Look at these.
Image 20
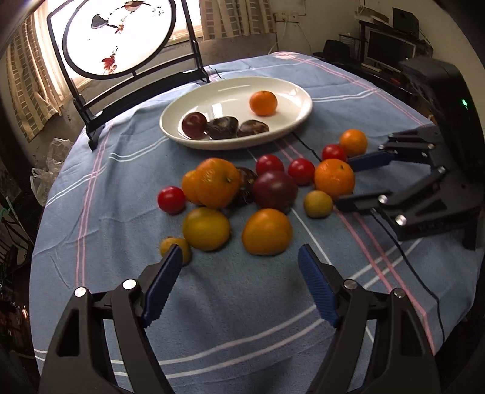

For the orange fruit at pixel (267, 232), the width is 3.9 cm.
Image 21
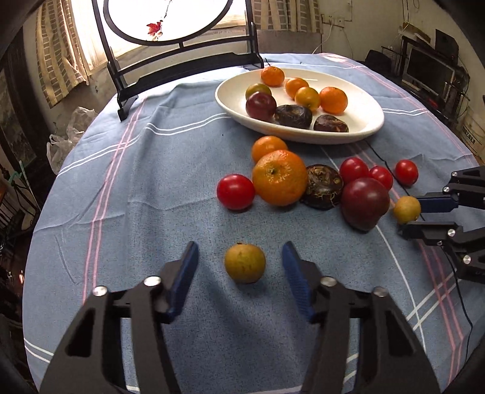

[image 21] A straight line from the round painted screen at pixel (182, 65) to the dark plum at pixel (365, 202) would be 45.4 cm long.
